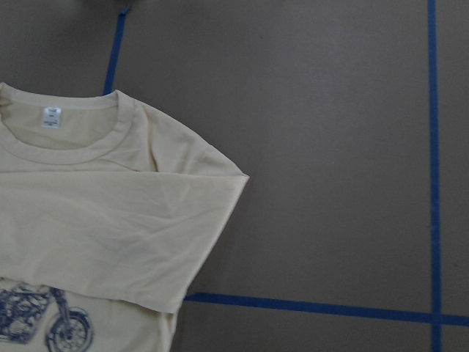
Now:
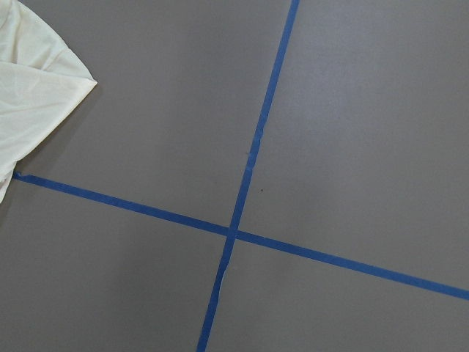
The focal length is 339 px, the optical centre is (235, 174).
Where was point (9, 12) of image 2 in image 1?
[135, 115]
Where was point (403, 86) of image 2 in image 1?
out of view
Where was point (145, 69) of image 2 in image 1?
[295, 154]
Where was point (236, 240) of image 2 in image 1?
[443, 325]
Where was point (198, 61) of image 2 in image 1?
[349, 136]
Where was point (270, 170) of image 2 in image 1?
[457, 242]
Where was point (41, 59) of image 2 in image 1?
[182, 161]
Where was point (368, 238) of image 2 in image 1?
out of view
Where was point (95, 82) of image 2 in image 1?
[247, 177]
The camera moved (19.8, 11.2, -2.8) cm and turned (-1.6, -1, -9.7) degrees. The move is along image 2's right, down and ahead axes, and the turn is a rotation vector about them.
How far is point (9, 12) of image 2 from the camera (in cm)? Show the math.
In image 1: (135, 115)
Lens distortion: small
Without the rotation = (135, 115) rotated by (1.6, 1, 9.7) degrees = (153, 90)
Shift in x = 153 − 9 = 144 px
Pixels from centre = 153 − 235 = -82 px
Depth = (focal length × move right − pixels from centre × move ahead) ÷ shift = (339 × 19.8 − (-82) × (-2.8)) ÷ 144 = (6712.2 − 229.6) ÷ 144 = 6482.6 ÷ 144 = 45.0 cm
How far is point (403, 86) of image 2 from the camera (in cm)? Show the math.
In image 1: out of view, so can't triangulate
Depth ≈ 42.1 cm
